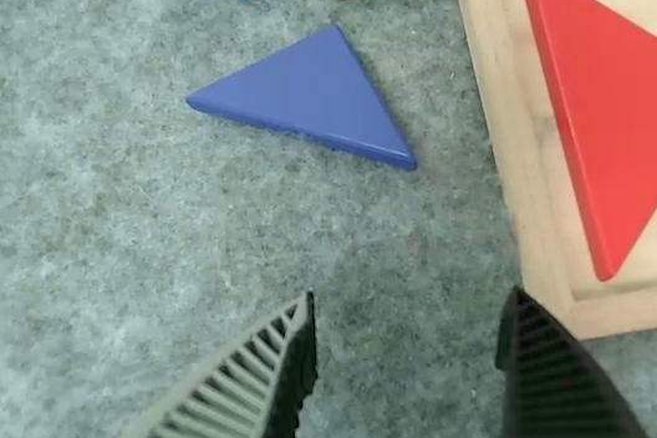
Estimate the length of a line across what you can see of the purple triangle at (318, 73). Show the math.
Physical span ≈ 2.8 cm
Opposite edges: (301, 135), (332, 24)
Span in pixels = √((332 - 301)² + (135 - 24)²) = 115 px
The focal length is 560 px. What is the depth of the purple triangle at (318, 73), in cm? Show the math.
Distance = focal length × physical span / span in pixels = 560 × 2.8 / 115 = 13.6 cm
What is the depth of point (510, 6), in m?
0.14
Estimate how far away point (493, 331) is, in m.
0.12
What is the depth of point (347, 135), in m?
0.12
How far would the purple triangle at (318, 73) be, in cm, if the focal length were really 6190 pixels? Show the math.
Distance = focal length × physical span / span in pixels = 6190 × 2.8 / 115 = 150.7 cm
